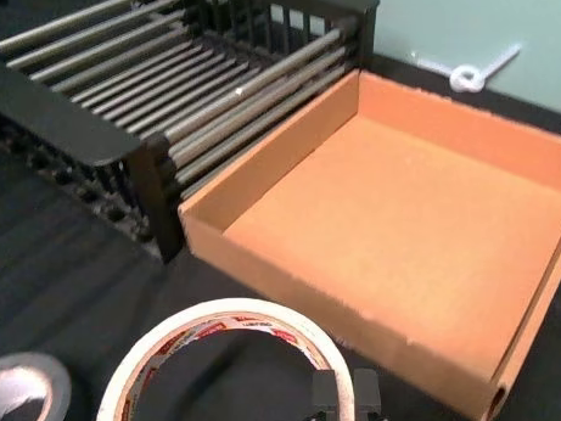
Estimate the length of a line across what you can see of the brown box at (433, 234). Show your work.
Physical size ≈ 19.8 cm
Edge pixels: (256, 146), (552, 294)
Size in the image = sqrt((552 - 256)^2 + (294 - 146)^2) = 331 px
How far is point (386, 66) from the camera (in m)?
0.474
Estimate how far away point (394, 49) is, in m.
0.485
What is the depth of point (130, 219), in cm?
32.1
